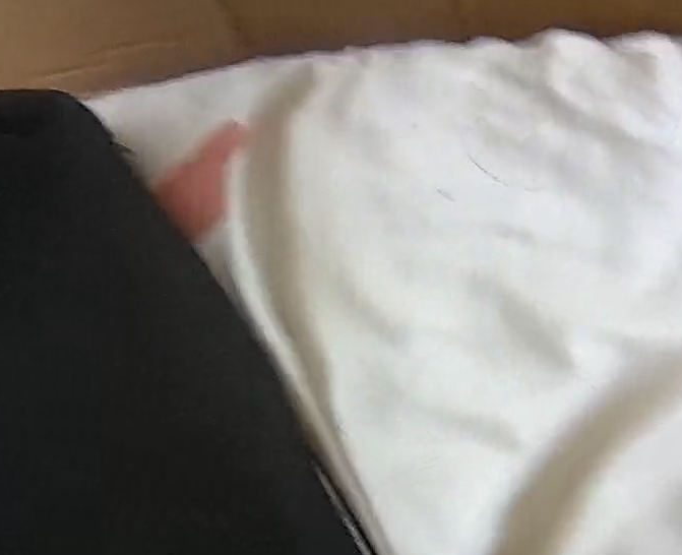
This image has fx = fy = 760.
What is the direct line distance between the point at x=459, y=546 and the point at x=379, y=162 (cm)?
14.6 cm

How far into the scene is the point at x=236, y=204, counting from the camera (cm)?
26.3 cm

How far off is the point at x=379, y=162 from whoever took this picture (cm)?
26.3 cm

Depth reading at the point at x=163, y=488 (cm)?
18.6 cm

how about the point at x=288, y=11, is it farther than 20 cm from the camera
yep

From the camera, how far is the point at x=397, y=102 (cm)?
28.3 cm

